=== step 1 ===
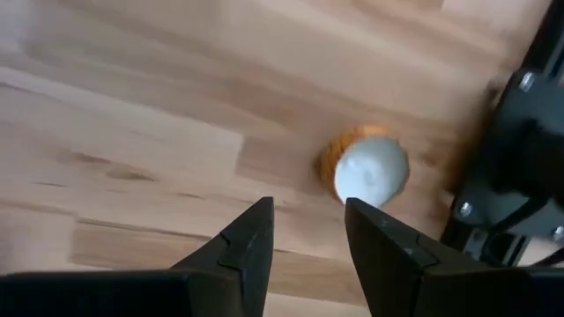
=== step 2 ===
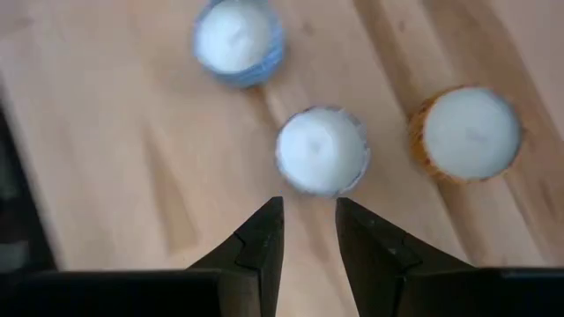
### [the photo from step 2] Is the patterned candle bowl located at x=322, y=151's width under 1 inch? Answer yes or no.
No.

